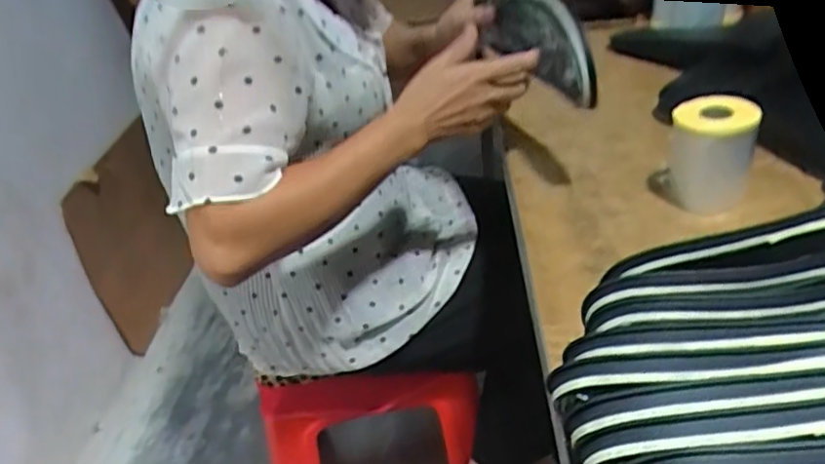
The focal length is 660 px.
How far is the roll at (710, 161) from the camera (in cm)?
59.5
